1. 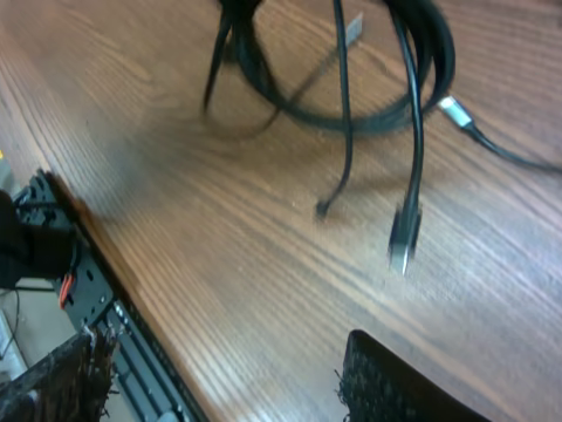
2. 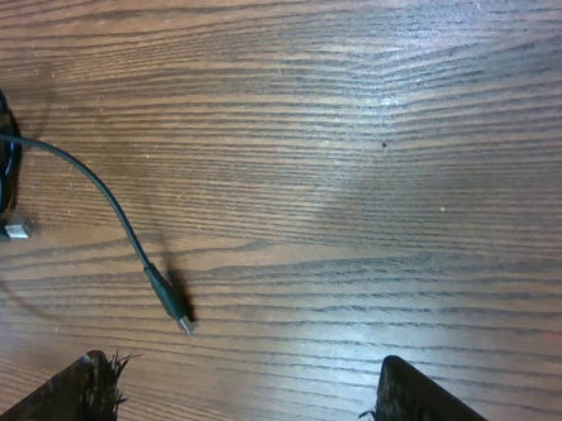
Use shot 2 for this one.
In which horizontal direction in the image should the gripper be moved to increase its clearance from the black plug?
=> Right
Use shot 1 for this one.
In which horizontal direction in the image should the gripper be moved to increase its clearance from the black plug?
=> Left
